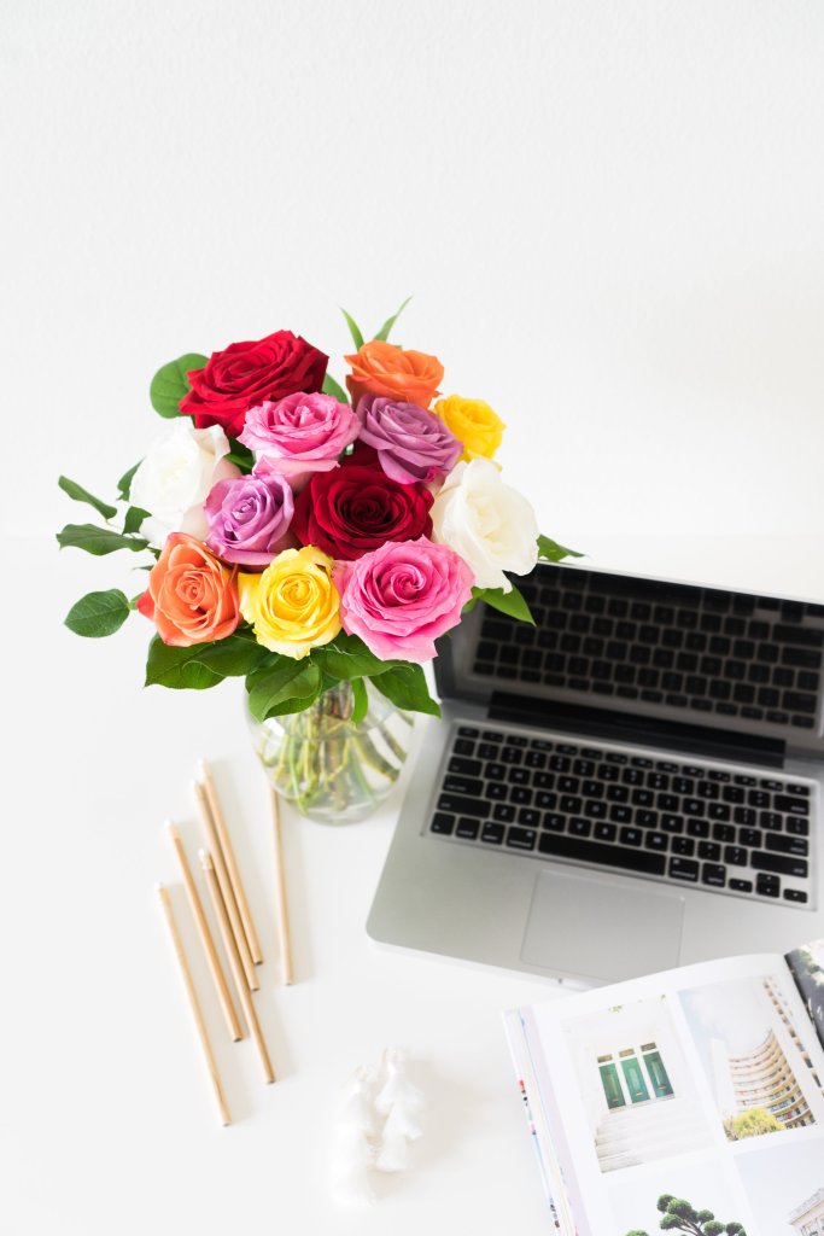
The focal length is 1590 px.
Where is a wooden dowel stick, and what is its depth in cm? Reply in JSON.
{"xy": [194, 1008], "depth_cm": 108.7}
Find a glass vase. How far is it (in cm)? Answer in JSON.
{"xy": [335, 754], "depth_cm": 114.6}
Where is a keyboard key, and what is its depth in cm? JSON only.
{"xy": [602, 853], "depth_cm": 115.6}
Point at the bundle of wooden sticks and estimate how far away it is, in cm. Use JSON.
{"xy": [228, 930], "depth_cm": 111.9}
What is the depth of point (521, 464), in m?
1.25
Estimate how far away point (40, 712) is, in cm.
126.3
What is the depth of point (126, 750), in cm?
123.8
